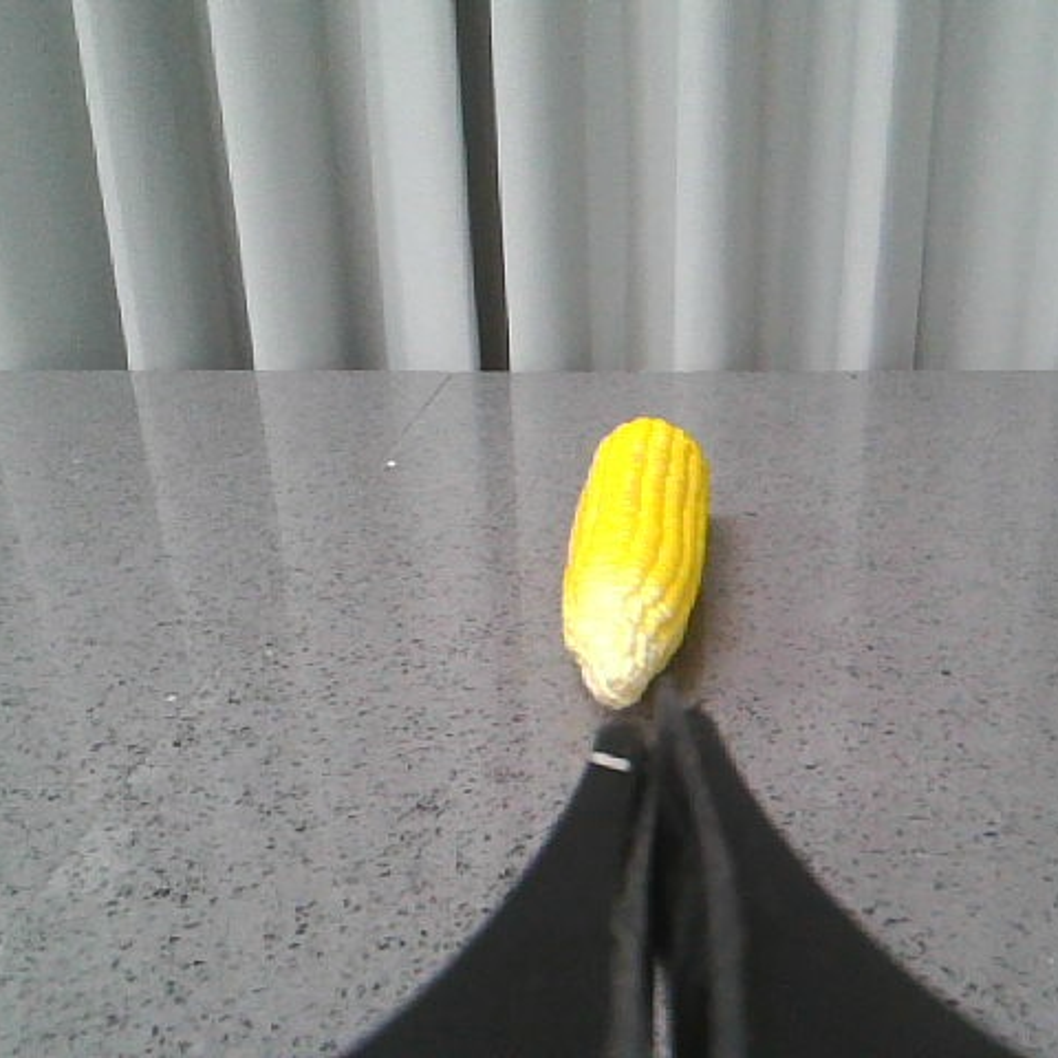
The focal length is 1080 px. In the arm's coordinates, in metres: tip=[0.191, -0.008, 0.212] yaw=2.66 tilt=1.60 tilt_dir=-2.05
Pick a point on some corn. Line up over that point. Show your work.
Corn: pixel (638, 554)
Where the gripper would land: below the image
Error right in the image ≈ -0.010 m
Error up in the image ≈ 0.215 m
Image right, in the arm's axes = (cos(yaw), sin(yaw)) = (cos(2.66), sin(2.66)) = (-0.886, 0.463)
Image up, in the arm's axes = (-sin(yaw), cos(yaw)) = (-0.463, -0.886)
Move = error right · image right + error up · image up = -0.010 · (-0.886, 0.463) + 0.215 · (-0.463, -0.886) = (-0.091, -0.195) m
Target = tip + move = (0.191, -0.008) + (-0.091, -0.195) = (0.100, -0.203) m
Distance to move = √((-0.091)² + (-0.195)²) = 0.215 m
Lined up before moving (within 0.02 m)? 0.215 ≥ 0.02, so no
